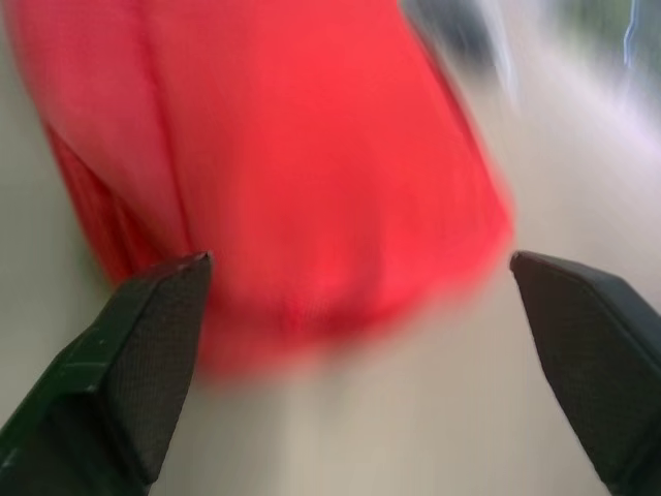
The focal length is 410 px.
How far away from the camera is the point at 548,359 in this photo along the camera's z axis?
3.44 inches

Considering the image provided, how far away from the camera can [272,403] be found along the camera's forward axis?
0.14 m

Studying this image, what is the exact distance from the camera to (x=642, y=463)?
0.07 m

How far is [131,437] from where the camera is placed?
0.06m

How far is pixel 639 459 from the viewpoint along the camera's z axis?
64mm

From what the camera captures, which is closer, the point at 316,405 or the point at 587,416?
the point at 587,416

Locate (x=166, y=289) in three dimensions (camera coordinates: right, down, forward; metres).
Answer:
(-0.030, 0.007, 0.076)

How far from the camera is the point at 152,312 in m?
0.07

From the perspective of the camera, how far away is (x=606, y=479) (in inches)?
2.70

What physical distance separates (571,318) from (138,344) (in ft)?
0.26

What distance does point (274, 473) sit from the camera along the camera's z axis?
12.7 cm

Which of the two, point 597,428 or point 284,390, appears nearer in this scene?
point 597,428

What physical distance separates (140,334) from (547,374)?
8.3cm

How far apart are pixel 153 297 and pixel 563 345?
7.8 centimetres

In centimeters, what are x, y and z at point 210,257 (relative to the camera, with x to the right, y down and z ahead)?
(-3.0, 0.2, 10.2)

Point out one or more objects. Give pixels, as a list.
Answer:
- pouch (290, 155)

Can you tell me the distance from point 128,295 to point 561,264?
85mm
